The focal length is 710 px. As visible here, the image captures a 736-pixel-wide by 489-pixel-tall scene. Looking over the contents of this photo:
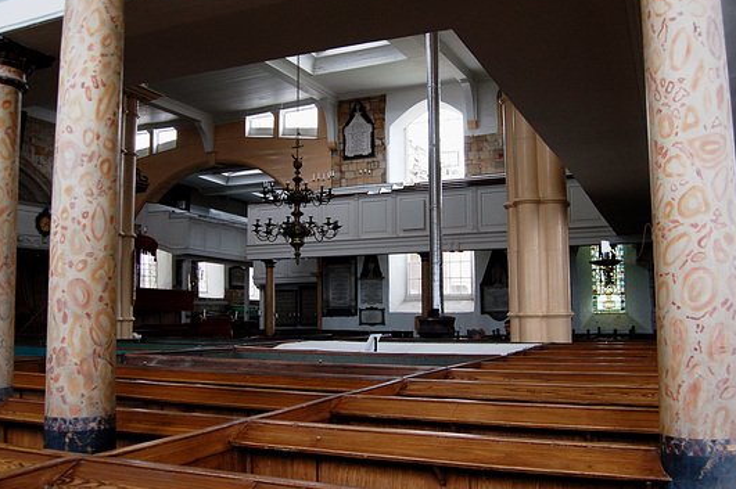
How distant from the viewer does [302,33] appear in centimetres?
426

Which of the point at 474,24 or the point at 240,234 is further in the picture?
the point at 240,234

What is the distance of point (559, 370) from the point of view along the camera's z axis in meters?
4.58

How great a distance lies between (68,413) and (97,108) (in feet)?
4.26

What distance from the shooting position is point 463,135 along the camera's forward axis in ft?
55.3

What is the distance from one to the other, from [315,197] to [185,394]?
28.1 feet

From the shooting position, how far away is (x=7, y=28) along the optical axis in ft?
13.2

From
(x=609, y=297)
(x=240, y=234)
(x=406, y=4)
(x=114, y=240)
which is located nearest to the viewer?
(x=114, y=240)

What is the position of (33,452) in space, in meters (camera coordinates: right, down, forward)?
(-1.08, 0.67, 2.31)

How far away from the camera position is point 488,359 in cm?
562

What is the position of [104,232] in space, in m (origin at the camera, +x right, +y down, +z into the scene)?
(-1.13, -0.05, 3.05)

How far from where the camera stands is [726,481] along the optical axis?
2.01 metres

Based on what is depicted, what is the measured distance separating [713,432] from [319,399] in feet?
5.79

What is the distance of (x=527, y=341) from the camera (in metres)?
8.00

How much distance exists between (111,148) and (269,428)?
144cm

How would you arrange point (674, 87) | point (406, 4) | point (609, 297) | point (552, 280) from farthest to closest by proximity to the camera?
1. point (609, 297)
2. point (552, 280)
3. point (406, 4)
4. point (674, 87)

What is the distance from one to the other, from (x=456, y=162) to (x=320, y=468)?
49.5 feet

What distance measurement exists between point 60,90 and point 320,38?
169 cm

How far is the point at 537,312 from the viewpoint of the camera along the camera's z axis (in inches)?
317

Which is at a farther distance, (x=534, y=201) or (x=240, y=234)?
(x=240, y=234)

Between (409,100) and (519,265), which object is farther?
(409,100)

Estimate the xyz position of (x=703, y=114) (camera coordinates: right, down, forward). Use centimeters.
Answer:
(101, -39, 212)

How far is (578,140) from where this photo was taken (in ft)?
20.8
